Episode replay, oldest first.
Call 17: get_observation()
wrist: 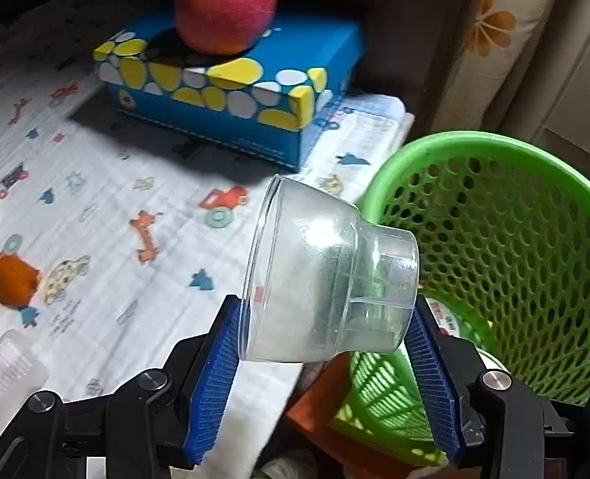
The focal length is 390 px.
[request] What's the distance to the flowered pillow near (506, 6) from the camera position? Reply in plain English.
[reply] In camera coordinates, the flowered pillow near (506, 6) has a depth of 48.4 centimeters.
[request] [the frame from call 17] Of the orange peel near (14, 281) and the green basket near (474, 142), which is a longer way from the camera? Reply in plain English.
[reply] Checking the orange peel near (14, 281) against the green basket near (474, 142), the farther from the camera turns out to be the green basket.
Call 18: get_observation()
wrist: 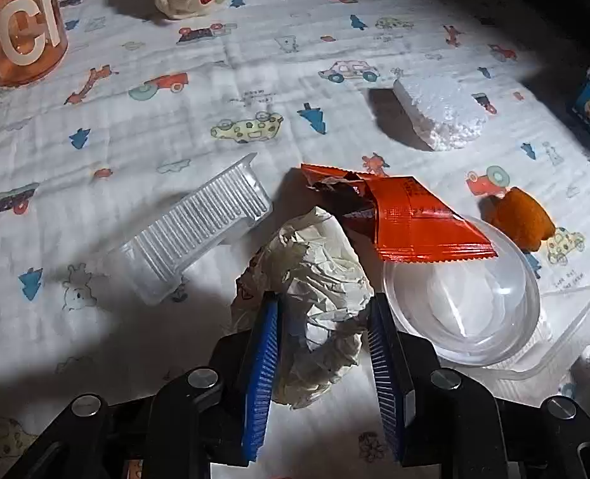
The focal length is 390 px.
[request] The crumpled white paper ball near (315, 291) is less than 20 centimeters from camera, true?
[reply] Yep
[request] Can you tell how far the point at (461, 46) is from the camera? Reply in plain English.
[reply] From where the picture was taken, the point at (461, 46) is about 36.1 centimeters away.
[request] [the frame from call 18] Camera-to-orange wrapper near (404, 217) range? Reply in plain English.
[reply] Relative to the camera, the orange wrapper near (404, 217) sits at a depth of 16.0 centimeters.
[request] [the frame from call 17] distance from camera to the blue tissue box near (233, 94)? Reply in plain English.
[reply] Relative to the camera, the blue tissue box near (233, 94) sits at a depth of 28.0 centimeters.
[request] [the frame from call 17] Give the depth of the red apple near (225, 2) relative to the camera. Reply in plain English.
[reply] The z-distance from the camera to the red apple near (225, 2) is 24.4 centimeters.
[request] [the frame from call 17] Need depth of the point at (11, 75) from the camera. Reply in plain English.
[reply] The estimated depth of the point at (11, 75) from the camera is 42.6 centimeters.
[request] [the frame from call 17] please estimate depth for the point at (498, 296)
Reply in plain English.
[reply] The z-distance from the camera to the point at (498, 296) is 42.3 centimeters.
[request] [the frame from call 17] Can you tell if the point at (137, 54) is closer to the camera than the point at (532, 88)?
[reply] Yep
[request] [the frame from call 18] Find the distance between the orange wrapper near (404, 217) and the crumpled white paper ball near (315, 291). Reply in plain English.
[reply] The orange wrapper near (404, 217) and the crumpled white paper ball near (315, 291) sit about 6.5 centimeters from each other.
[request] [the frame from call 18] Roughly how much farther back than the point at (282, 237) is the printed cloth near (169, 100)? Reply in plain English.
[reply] Depth-wise, the printed cloth near (169, 100) exceeds the point at (282, 237) by 13.3 centimeters.
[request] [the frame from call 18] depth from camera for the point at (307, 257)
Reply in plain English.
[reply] Relative to the camera, the point at (307, 257) sits at a depth of 11.8 centimeters.
